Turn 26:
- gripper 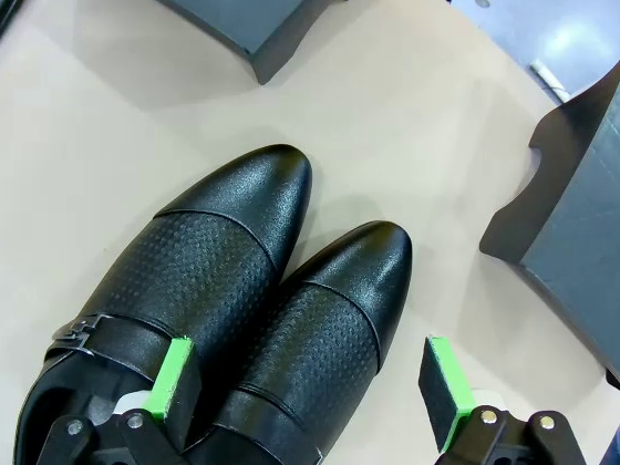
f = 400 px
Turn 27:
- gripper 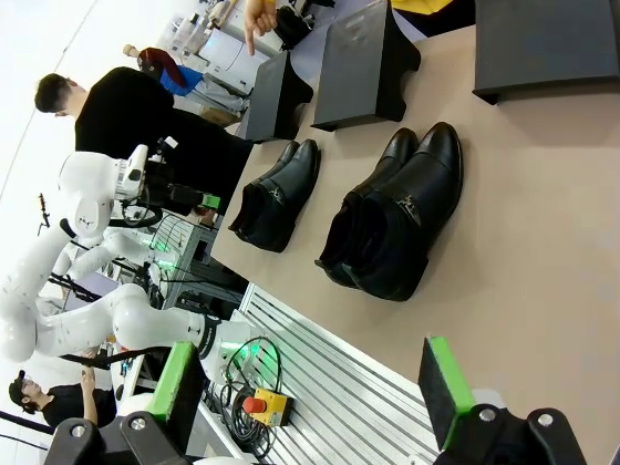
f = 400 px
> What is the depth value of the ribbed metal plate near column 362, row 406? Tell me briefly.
Estimated at 27.9 inches.
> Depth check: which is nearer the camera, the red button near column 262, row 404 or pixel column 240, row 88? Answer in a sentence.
The nearer one is the red button near column 262, row 404.
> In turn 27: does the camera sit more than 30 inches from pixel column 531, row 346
nope
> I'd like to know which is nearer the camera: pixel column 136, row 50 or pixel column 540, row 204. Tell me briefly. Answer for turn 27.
Pixel column 540, row 204.
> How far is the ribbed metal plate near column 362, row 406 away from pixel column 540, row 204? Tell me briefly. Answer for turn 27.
Somewhere around 19.5 inches.
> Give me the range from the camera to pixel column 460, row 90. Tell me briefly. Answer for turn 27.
About 23.6 inches from the camera.
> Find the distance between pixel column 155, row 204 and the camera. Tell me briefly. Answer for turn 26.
About 9.9 inches.
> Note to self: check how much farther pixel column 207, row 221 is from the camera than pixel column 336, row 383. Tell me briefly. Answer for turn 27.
54.4 inches behind.
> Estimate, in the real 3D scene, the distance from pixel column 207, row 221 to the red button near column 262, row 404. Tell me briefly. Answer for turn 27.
Looks like 57.9 inches.
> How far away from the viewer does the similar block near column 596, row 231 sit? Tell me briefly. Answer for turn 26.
Around 9.3 inches.
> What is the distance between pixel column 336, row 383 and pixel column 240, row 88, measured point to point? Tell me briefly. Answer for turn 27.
Approximately 175.9 inches.
